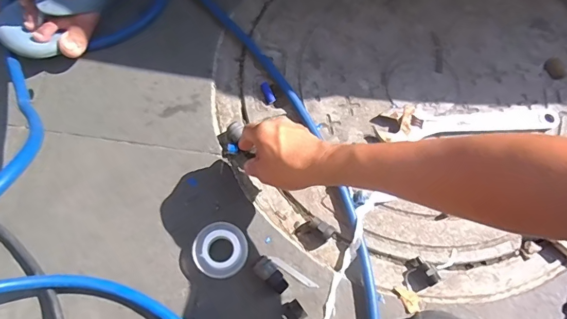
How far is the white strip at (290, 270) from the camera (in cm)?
54.1
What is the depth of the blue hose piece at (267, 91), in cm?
63.2
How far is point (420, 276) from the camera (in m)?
0.531
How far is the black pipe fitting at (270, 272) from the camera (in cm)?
52.3
